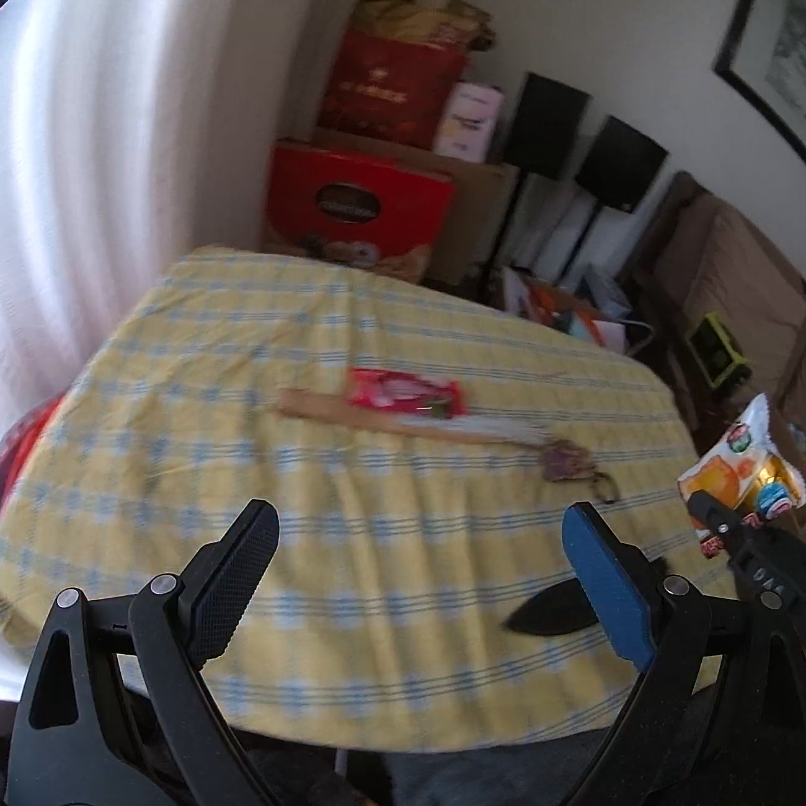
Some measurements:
Seen from the reverse side of a transparent slide of this photo, which side of the purple keychain charm is the red candy packet at 403,394 on: right or left? Right.
If I drag the red candy packet at 403,394 straight away from the purple keychain charm, which way does it move in the image, left or right? Left.
